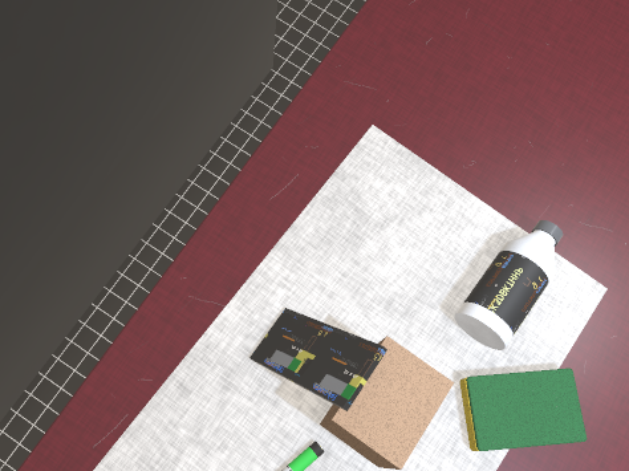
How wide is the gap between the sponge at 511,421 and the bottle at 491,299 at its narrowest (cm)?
2.4cm
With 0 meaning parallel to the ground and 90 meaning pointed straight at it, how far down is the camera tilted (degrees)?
72 deg
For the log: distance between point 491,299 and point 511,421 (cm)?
12.4cm
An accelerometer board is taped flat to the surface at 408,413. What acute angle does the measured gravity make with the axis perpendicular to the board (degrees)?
0 deg
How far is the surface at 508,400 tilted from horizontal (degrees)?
0 deg
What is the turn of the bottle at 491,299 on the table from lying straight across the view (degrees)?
53 deg
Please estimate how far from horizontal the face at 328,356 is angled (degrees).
49 deg
